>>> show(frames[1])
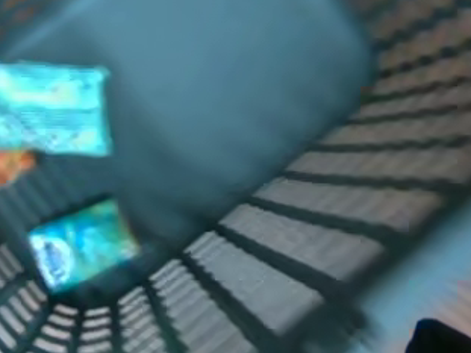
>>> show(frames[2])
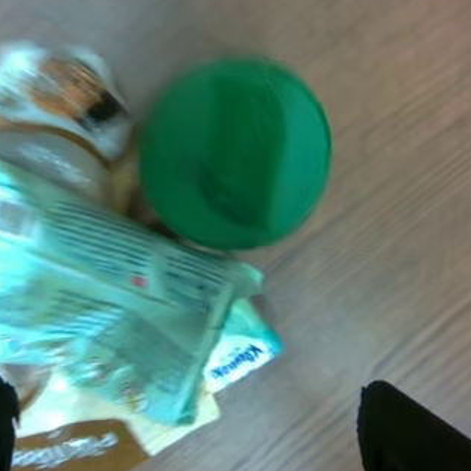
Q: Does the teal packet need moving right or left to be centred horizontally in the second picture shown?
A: Right
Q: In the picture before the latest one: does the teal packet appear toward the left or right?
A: Left
